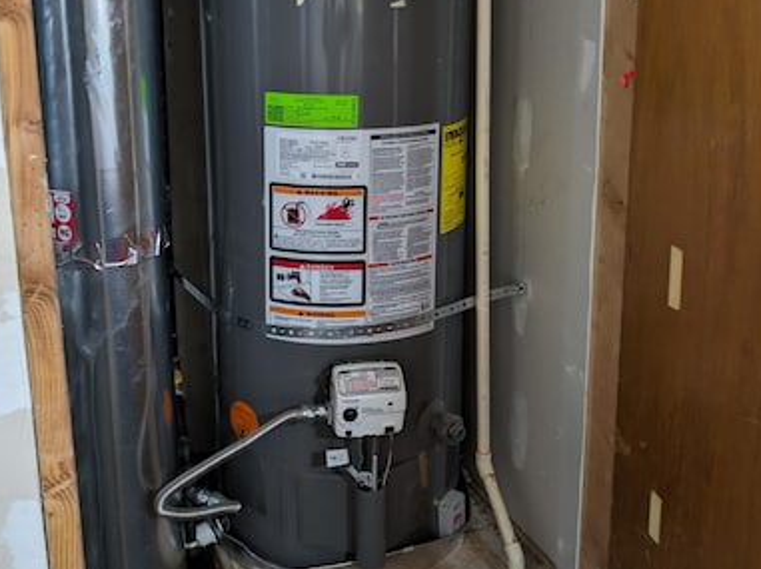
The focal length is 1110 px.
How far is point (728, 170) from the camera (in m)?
1.689
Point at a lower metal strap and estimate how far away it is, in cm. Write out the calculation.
Pixel: (352, 334)
Edges: (196, 302), (524, 294)
Size in the image = sqrt((524 - 196)^2 + (302 - 294)^2) = 328 px
Actual size ≈ 62.0 cm
Depth = focal length * actual size / size in the image = 1110 * 62.0 / 328 = 209.8 cm
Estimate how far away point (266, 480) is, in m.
2.183
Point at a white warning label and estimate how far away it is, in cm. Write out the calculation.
Pixel: (350, 228)
Edges: (342, 336), (358, 130)
Size in the image = sqrt((358 - 342)^2 + (336 - 130)^2) = 207 px
Actual size ≈ 37.6 cm
Depth = focal length * actual size / size in the image = 1110 * 37.6 / 207 = 201.6 cm
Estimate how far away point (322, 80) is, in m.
1.967
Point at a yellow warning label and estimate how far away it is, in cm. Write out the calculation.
Pixel: (452, 176)
Edges: (450, 232), (458, 120)
Size in the image = sqrt((458 - 450)^2 + (232 - 120)^2) = 112 px
Actual size ≈ 21.2 cm
Depth = focal length * actual size / size in the image = 1110 * 21.2 / 112 = 210.1 cm
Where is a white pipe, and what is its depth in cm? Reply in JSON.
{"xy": [482, 260], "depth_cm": 213.4}
